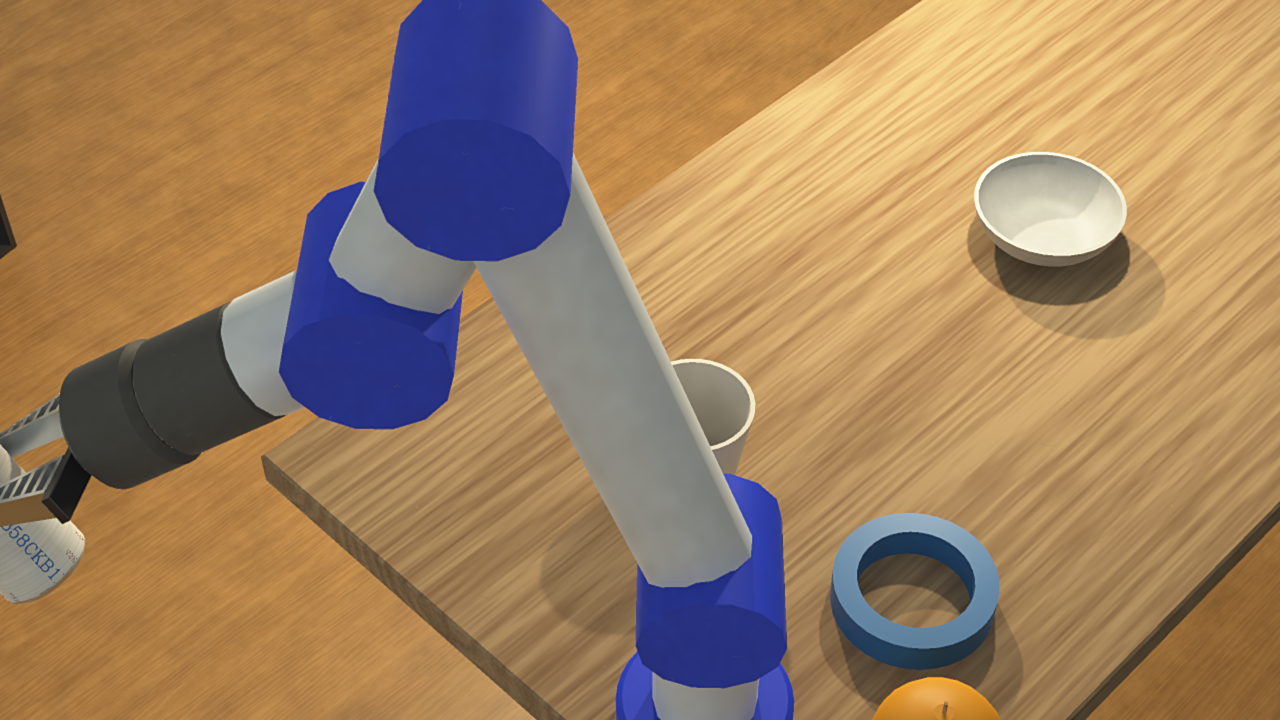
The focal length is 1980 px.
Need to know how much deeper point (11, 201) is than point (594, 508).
roughly 4.2 ft
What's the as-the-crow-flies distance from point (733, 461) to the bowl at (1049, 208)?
roughly 1.3 ft
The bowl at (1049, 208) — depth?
roughly 5.0 ft
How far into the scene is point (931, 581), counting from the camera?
roughly 4.3 ft
